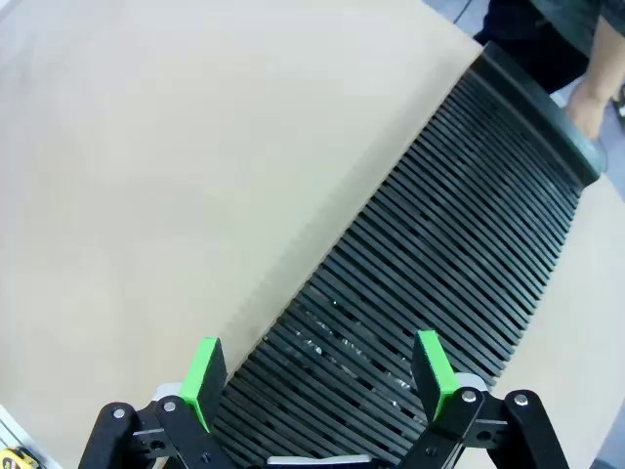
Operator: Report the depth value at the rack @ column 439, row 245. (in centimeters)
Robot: 25.3
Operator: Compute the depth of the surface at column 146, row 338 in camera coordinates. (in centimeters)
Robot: 23.0
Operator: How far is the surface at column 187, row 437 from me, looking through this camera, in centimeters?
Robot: 8.2
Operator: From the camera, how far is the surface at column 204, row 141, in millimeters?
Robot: 262
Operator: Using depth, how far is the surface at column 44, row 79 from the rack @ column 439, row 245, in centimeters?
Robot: 39.7
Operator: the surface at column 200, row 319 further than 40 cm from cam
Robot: Nope.
